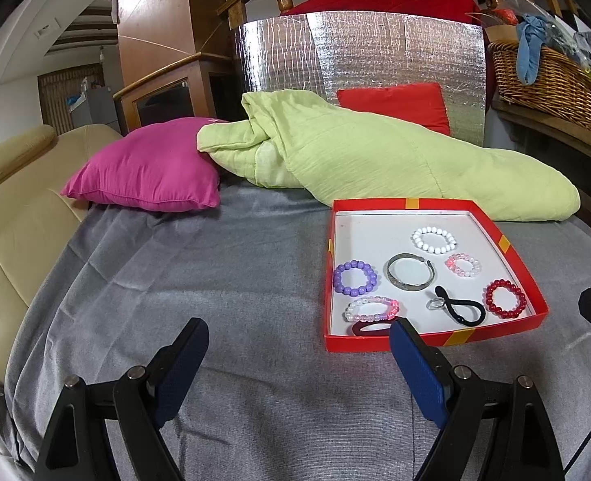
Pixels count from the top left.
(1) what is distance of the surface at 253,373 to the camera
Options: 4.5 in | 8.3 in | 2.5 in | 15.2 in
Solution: 8.3 in
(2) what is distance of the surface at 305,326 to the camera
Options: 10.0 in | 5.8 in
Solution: 10.0 in
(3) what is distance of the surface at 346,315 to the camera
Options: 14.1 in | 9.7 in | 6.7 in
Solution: 9.7 in
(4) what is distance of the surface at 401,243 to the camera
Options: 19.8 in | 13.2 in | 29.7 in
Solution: 13.2 in
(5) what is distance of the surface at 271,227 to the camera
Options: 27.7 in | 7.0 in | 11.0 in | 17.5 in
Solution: 17.5 in
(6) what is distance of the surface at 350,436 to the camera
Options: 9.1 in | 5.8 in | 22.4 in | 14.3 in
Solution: 5.8 in
